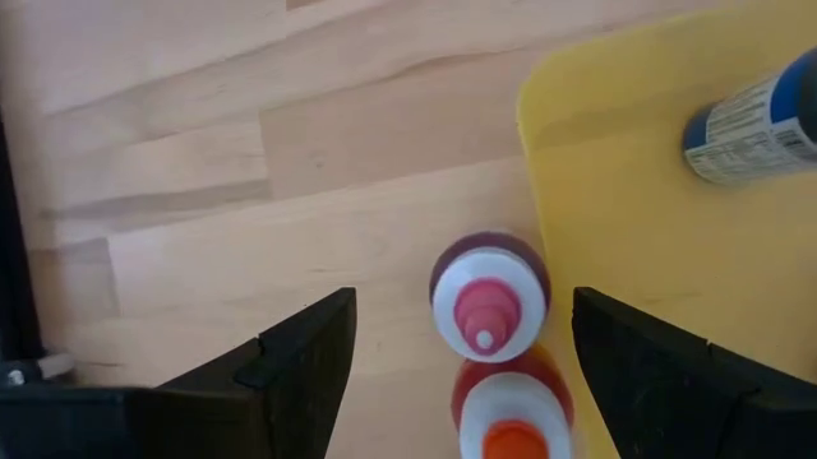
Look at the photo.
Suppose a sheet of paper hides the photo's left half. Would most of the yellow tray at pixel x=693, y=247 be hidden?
No.
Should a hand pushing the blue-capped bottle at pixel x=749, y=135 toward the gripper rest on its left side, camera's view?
No.
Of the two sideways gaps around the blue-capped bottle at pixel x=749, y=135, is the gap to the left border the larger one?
Yes.
